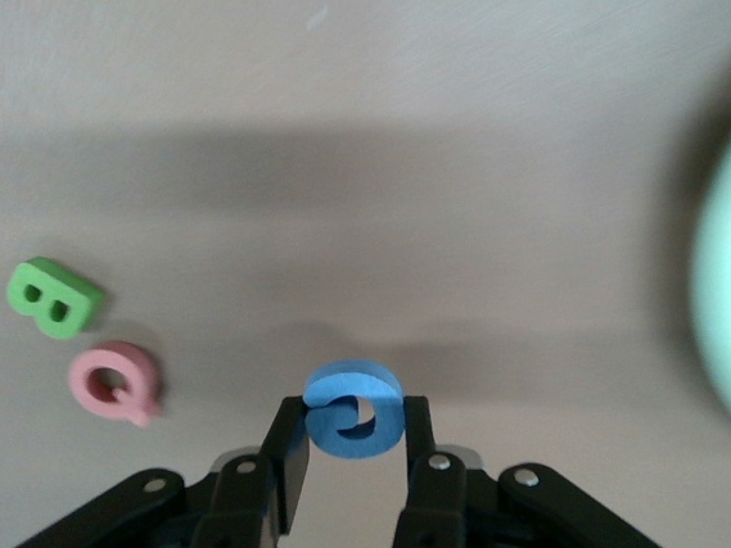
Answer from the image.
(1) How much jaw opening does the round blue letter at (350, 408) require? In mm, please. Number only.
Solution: 30
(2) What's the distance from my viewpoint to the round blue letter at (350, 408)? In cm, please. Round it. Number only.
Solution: 15
